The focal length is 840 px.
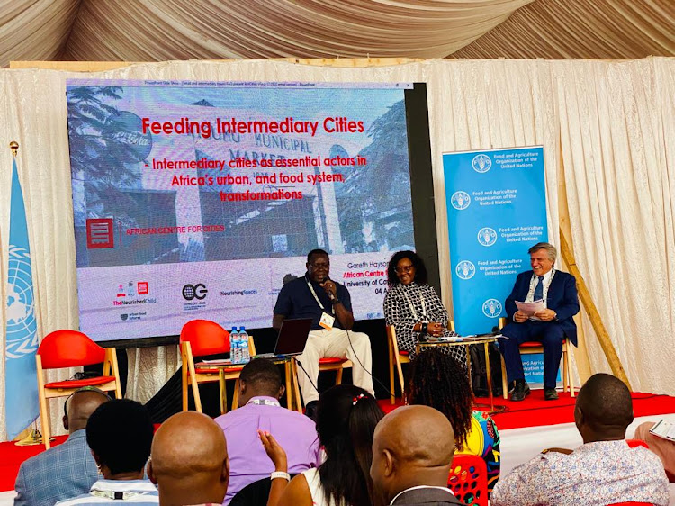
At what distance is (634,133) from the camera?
7766mm

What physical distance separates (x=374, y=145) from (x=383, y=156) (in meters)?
0.12

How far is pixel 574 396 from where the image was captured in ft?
21.0

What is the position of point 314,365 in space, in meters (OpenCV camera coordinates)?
(-0.16, 0.80, 5.98)

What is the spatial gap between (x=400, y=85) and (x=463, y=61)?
79 centimetres

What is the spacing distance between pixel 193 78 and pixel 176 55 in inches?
43.5

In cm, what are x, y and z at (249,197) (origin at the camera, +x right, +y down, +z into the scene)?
(-69, -44, 660)

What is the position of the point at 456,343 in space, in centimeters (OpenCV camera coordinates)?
(79, 60, 557)

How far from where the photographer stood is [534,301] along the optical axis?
6.46 meters

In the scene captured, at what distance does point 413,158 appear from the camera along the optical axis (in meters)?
6.97

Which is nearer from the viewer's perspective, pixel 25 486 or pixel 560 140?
pixel 25 486

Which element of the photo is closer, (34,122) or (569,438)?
(569,438)

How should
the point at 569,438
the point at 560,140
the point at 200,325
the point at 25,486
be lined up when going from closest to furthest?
the point at 25,486 → the point at 569,438 → the point at 200,325 → the point at 560,140

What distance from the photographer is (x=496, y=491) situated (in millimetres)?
2303

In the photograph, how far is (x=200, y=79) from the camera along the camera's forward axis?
680 cm

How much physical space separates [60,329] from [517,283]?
3.50m

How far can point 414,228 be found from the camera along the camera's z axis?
6.92 metres

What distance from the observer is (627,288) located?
7645 millimetres

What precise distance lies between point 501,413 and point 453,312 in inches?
63.4

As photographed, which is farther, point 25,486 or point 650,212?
point 650,212

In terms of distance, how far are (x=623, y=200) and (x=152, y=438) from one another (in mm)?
6576

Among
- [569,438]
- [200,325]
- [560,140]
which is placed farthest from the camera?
[560,140]

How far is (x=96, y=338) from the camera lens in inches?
239
